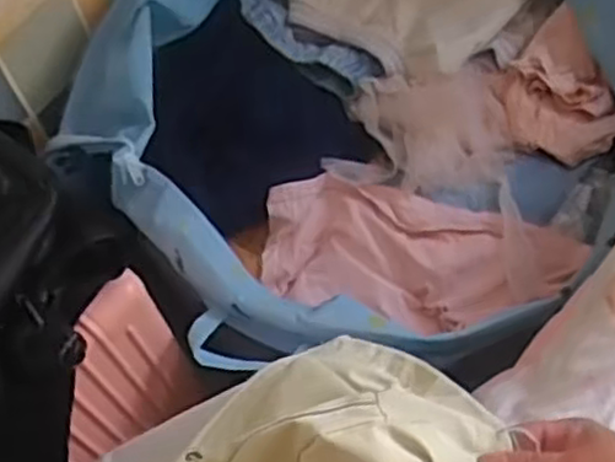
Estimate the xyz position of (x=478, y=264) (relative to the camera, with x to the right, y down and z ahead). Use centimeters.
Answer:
(17.0, 3.4, 81.4)

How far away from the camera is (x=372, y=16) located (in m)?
1.03

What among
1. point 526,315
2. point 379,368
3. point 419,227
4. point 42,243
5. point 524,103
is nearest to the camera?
point 379,368

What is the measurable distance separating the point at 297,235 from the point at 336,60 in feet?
0.81

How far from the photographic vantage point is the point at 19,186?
61.1 cm

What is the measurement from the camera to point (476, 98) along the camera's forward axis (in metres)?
0.93

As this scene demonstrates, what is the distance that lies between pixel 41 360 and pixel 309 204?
35.0cm

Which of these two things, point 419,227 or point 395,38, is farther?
point 395,38

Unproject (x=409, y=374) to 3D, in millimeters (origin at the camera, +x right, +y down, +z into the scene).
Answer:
(68, 95, 541)

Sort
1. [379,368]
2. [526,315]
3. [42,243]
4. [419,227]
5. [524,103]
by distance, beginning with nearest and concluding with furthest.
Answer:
[379,368] < [42,243] < [526,315] < [419,227] < [524,103]

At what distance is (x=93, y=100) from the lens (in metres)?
0.88

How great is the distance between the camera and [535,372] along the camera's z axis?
617 millimetres

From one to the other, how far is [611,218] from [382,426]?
19.01 inches

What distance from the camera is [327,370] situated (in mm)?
554

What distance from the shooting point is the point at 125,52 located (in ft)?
2.84

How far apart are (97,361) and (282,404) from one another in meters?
0.21

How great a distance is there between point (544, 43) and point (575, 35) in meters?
0.04

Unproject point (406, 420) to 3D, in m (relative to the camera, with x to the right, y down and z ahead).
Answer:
(0.053, 0.101, 0.433)

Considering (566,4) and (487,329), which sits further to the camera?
(566,4)

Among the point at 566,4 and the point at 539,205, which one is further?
the point at 566,4

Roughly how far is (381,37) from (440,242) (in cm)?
30.5

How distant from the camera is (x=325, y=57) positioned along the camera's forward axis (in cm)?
101.1

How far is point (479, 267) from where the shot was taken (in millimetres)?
813
